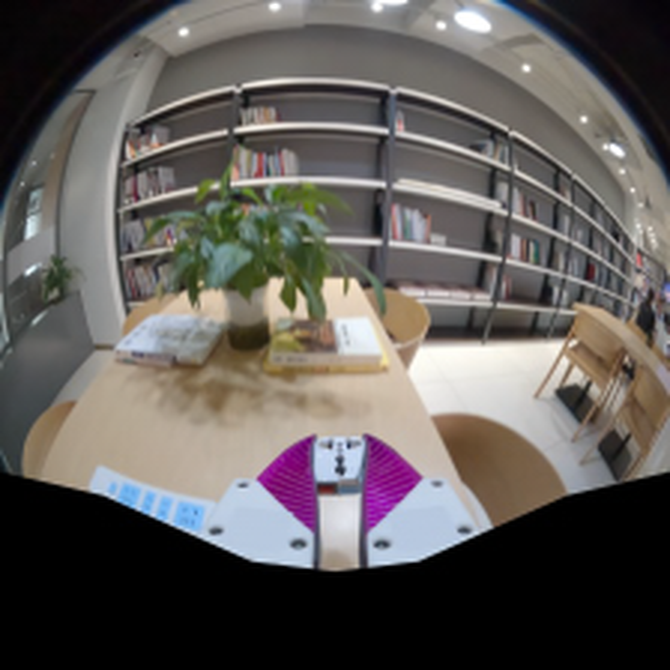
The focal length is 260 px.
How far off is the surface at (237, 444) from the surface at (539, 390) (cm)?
197.7 cm
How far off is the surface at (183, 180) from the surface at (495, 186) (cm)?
266.4 cm
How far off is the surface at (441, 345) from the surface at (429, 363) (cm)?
34.4 cm
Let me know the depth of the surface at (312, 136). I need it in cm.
151.7 cm
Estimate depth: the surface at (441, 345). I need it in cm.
212.1 cm
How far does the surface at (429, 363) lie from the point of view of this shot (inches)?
73.7 in
